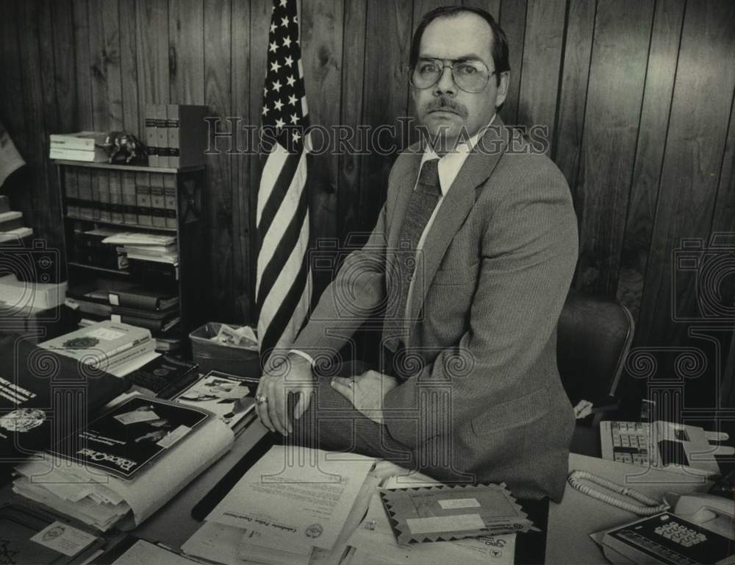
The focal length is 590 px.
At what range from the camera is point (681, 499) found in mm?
1023

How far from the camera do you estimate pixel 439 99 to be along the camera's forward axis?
1548 millimetres

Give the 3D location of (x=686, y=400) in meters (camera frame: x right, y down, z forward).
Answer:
(1.52, 0.56, 2.81)

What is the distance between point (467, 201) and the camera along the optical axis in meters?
1.36

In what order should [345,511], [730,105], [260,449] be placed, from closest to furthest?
1. [345,511]
2. [260,449]
3. [730,105]

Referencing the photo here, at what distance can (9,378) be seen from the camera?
1.21 meters

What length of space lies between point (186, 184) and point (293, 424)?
2.26 metres

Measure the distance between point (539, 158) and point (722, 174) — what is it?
1673 mm

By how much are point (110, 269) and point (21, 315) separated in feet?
2.02

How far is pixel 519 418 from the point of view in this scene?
4.09ft

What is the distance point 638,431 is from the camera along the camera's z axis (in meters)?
1.47

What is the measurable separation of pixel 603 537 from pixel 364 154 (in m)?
2.36

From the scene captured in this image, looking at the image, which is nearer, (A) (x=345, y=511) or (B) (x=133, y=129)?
(A) (x=345, y=511)

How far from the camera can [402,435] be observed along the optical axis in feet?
3.90

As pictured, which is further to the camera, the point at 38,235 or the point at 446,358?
the point at 38,235

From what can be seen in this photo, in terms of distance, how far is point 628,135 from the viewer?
263cm

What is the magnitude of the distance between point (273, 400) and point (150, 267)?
2211 mm

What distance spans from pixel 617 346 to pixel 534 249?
27.0 inches

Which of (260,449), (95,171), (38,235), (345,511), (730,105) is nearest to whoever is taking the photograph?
(345,511)

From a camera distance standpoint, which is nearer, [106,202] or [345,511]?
[345,511]

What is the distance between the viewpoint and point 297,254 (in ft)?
8.86

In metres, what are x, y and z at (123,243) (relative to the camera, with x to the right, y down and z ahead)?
(-1.31, -0.21, 3.16)

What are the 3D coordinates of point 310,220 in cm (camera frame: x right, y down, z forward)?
(-31, -34, 320)
